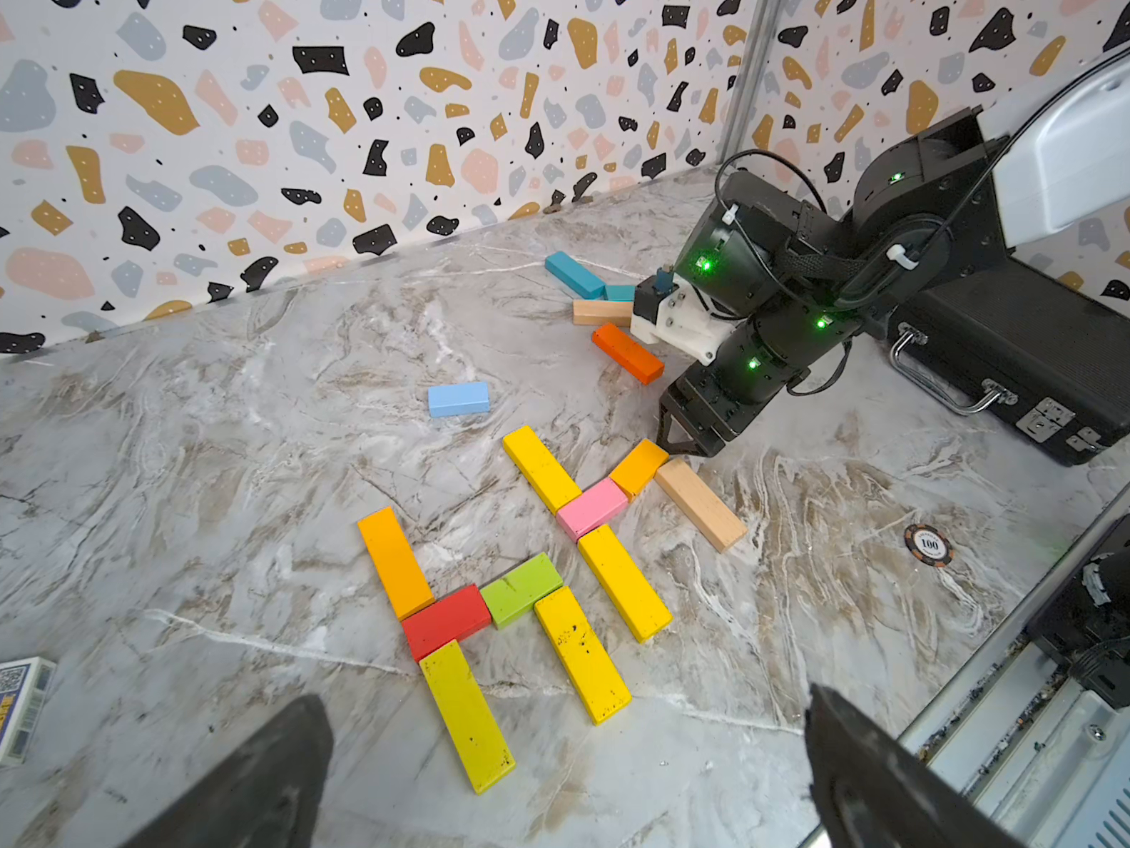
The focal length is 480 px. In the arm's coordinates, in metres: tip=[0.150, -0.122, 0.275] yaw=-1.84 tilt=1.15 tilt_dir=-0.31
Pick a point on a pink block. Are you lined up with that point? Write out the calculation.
Pink block: pixel (595, 507)
Spot straight below the gripper: (533, 813)
Gap right in the picture ≈ 0.045 m
Gap up in the picture ≈ 0.200 m
Picture right, in the arm's axes = (cos(yaw), sin(yaw)) = (cos(-1.84), sin(-1.84)) = (-0.266, -0.964)
Picture up, in the arm's axes = (-sin(yaw), cos(yaw)) = (0.964, -0.266)
Move = gap right × picture right + gap up × picture up = 0.045 × (-0.266, -0.964) + 0.200 × (0.964, -0.266) = (0.181, -0.097) m
Goal = tip + move = (0.150, -0.122) + (0.181, -0.097) = (0.331, -0.219) m
Length of the move = √(0.181² + (-0.097)²) = 0.205 m
Lined up (within 0.02 m)? 0.205 ≥ 0.02, so no
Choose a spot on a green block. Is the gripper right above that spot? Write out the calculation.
Green block: pixel (513, 594)
Spot straight below the gripper: (533, 813)
Gap right in the picture ≈ -0.020 m
Gap up in the picture ≈ 0.128 m
Picture right, in the arm's axes = (cos(yaw), sin(yaw)) = (cos(-1.84), sin(-1.84)) = (-0.266, -0.964)
Picture up, in the arm's axes = (-sin(yaw), cos(yaw)) = (0.964, -0.266)
Move = gap right × picture right + gap up × picture up = -0.020 × (-0.266, -0.964) + 0.128 × (0.964, -0.266) = (0.129, -0.015) m
Goal = tip + move = (0.150, -0.122) + (0.129, -0.015) = (0.279, -0.137) m
Length of the move = √(0.129² + (-0.015)²) = 0.130 m
Lined up (within 0.02 m)? 0.130 ≥ 0.02, so no
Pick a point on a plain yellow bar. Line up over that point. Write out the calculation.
Plain yellow bar: pixel (638, 602)
Spot straight below the gripper: (533, 813)
Gap right in the picture ≈ 0.076 m
Gap up in the picture ≈ 0.123 m
Picture right, in the arm's axes = (cos(yaw), sin(yaw)) = (cos(-1.84), sin(-1.84)) = (-0.266, -0.964)
Picture up, in the arm's axes = (-sin(yaw), cos(yaw)) = (0.964, -0.266)
Move = gap right × picture right + gap up × picture up = 0.076 × (-0.266, -0.964) + 0.123 × (0.964, -0.266) = (0.098, -0.106) m
Goal = tip + move = (0.150, -0.122) + (0.098, -0.106) = (0.248, -0.228) m
Length of the move = √(0.098² + (-0.106)²) = 0.144 m
Lined up before moving (within 0.02 m)? 0.144 ≥ 0.02, so no
